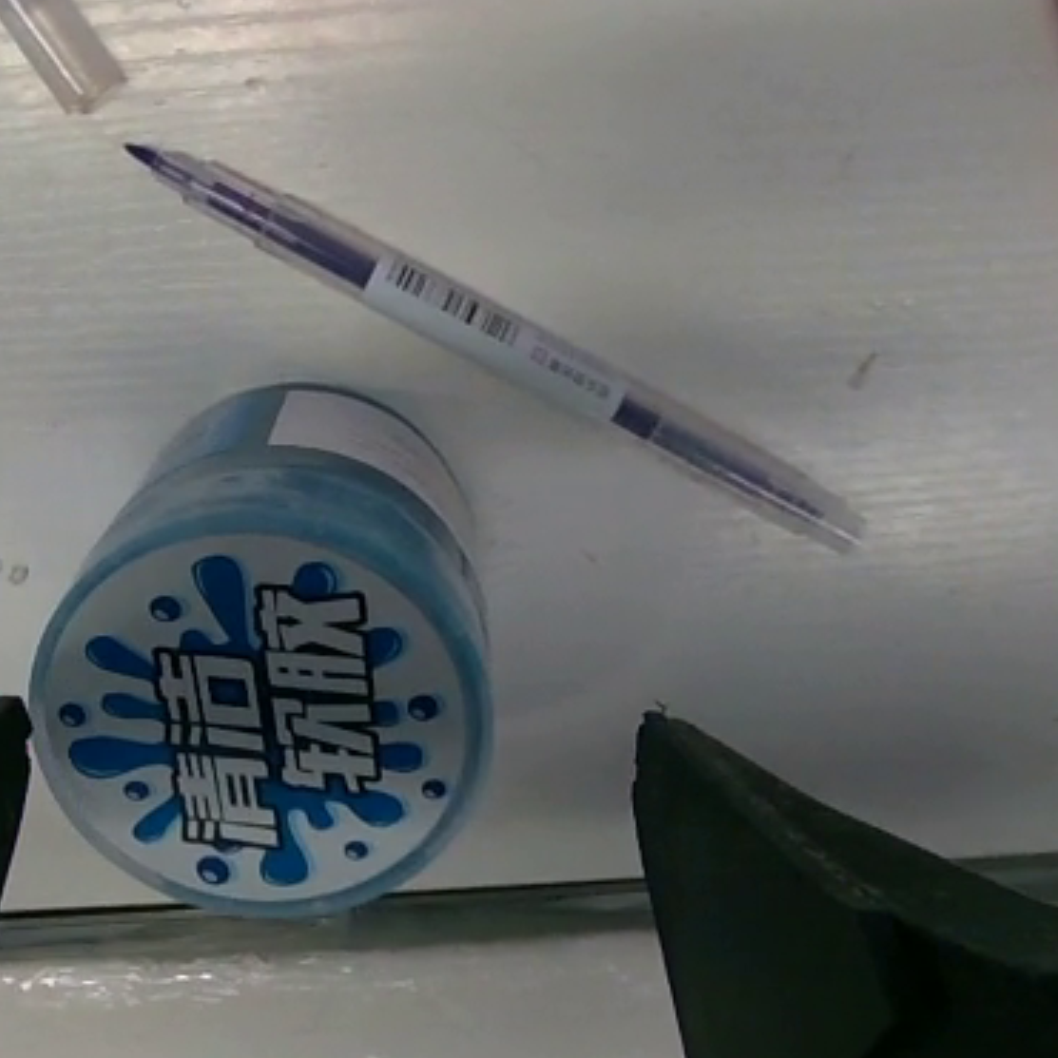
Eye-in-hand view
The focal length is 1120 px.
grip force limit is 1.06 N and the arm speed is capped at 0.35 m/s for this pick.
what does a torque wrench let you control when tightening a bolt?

how much torque is applied

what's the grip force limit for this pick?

1.06 N

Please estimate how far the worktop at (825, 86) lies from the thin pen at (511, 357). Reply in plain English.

Looks like 6.5 centimeters.

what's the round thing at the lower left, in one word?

jar

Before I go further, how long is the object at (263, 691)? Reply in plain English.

Looks like 8.4 centimeters.

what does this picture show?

a blue tub with chinese writing on its lid and an uncapped purple marker lie on a white surface, with dark gripper jaws at the edges.

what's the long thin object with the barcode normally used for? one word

writing

